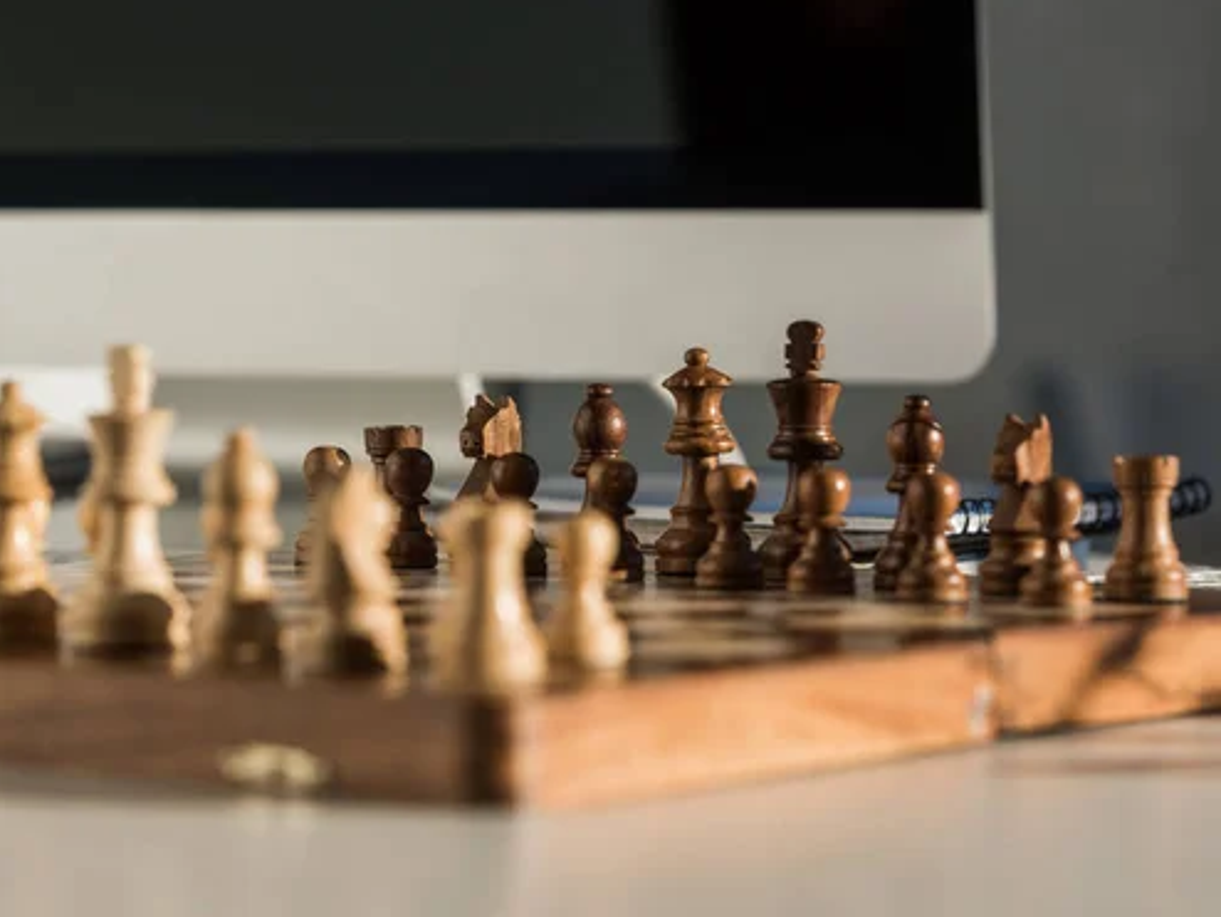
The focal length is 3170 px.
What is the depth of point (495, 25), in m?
1.054
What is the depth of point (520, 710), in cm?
53.5
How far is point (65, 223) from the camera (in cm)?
106.6
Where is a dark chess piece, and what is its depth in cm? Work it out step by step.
Pixel: (799, 441)
Opposite edges: (779, 589), (811, 322)
Size in pixels = √((811 − 779)² + (589 − 322)²) = 269 px
Real size ≈ 6.9 cm
Distance from the camera = focal length × real size / size in pixels = 3170 × 6.9 / 269 = 81.3 cm
